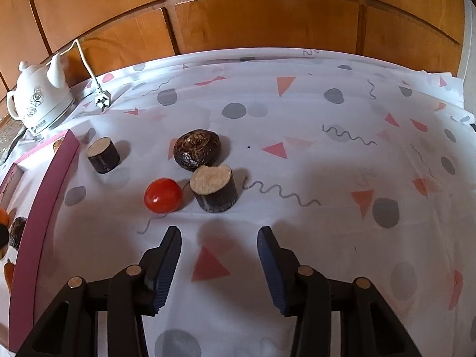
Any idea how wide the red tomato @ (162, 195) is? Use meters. To fit around the red tomato @ (162, 195), the fingers should spread 0.032 m.
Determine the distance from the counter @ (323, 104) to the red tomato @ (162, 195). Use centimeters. Measured point to point, the counter @ (323, 104) and the red tomato @ (162, 195) are 22.1 cm apart.
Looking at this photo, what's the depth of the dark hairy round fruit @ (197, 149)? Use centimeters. The estimated depth of the dark hairy round fruit @ (197, 149) from the camera is 17.9 cm.
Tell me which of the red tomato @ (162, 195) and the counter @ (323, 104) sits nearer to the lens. In this photo, of the red tomato @ (162, 195) and the counter @ (323, 104), the one closer to the camera is the red tomato.
